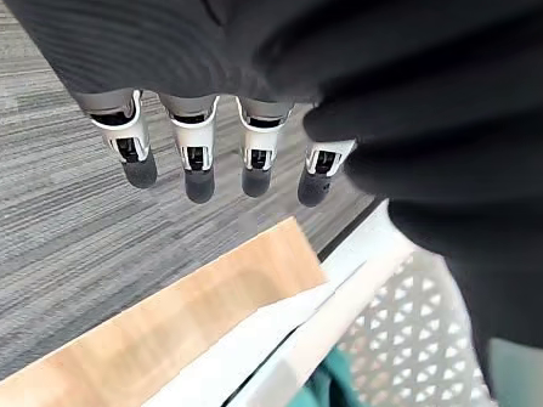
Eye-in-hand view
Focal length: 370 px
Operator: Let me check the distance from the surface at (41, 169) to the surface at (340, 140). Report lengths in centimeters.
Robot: 73.9 cm
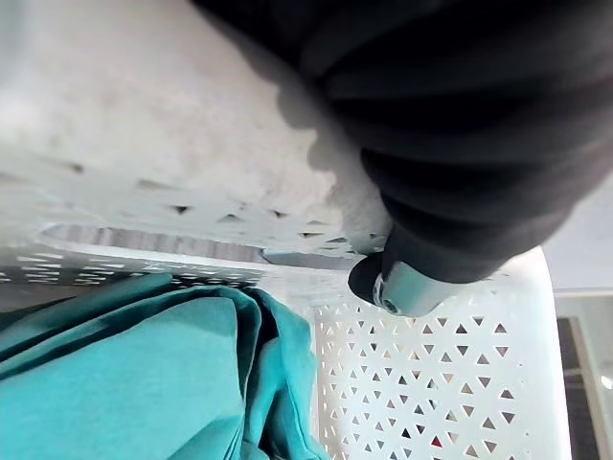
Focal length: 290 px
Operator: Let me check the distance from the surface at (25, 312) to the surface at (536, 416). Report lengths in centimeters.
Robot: 21.6 cm
